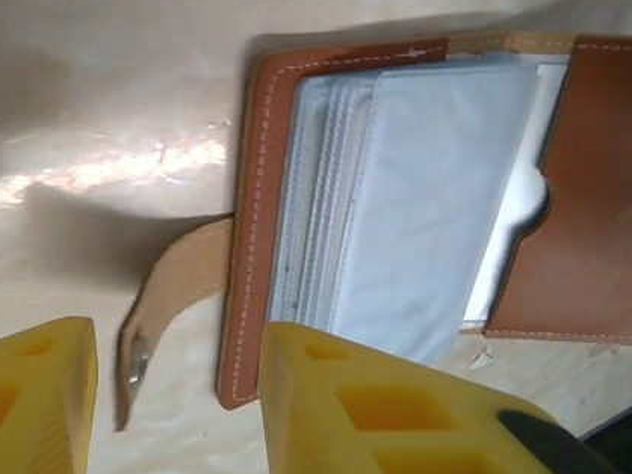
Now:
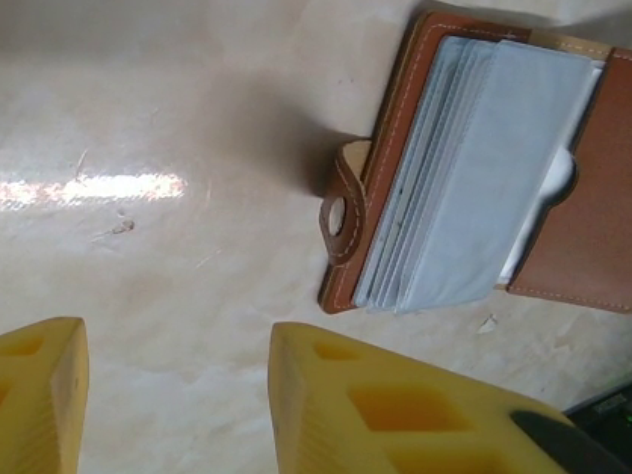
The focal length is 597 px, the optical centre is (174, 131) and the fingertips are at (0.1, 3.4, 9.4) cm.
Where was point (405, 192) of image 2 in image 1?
[292, 269]
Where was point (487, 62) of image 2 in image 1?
[368, 104]
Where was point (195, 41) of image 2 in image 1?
out of view
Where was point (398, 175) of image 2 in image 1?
[278, 252]
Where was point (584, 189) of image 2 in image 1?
[563, 212]
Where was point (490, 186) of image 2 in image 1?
[413, 242]
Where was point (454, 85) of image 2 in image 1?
[328, 137]
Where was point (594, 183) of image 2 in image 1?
[577, 203]
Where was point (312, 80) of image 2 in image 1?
[113, 172]
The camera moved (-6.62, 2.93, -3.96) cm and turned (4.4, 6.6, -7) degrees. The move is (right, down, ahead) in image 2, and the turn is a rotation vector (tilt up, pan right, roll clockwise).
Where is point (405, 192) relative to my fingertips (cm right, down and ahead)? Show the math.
Match in image 1: (292, 269)
Lens distortion: small
Without the rotation = (292, 269) rotated by (-4.4, -6.6, 7) degrees = (203, 325)
Parallax in x = 203 - 405 = -202 px
Pixels from centre = 203 - 174 = 29 px
Depth = (focal length × move right - pixels from centre × move ahead) / parallax = (597 × (-6.62) - 29 × (-3.96)) / (-202) = (-3952.14 - (-114.84)) / (-202) = -3837.3 / (-202) = 19.0 cm
Right of the camera = (x - centre x) × depth / focal length = (405 - 174) × 19.0 / 597 = 7.4 cm
Down from the camera = (y - centre y) × depth / focal length = (192 - 131) × 19.0 / 597 = 1.9 cm
From the fingertips = (right, down, depth) - fingertips = (7.4, 1.9, 19.0) - (0.1, 3.4, 9.4) = (7.3, -1.5, 9.6) cm
Between the fingers? no
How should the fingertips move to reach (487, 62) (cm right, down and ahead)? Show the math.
Match in image 1: (368, 104)
Lens distortion: small
Without the rotation = (368, 104) rotated by (-4.4, -6.6, 7) degrees = (294, 169)
Parallax in x = 294 - 487 = -193 px
Pixels from centre = 294 - 174 = 120 px
Depth = (focal length × move right - pixels from centre × move ahead) / parallax = (597 × (-6.62) - 120 × (-3.96)) / (-193) = (-3952.14 - (-475.2)) / (-193) = -3476.94 / (-193) = 18.0 cm
Right of the camera = (x - centre x) × depth / focal length = (487 - 174) × 18.0 / 597 = 9.4 cm
Down from the camera = (y - centre y) × depth / focal length = (62 - 131) × 18.0 / 597 = -2.1 cm
From the fingertips = (right, down, depth) - fingertips = (9.4, -2.1, 18.0) - (0.1, 3.4, 9.4) = (9.3, -5.5, 8.6) cm
Between the fingers? no
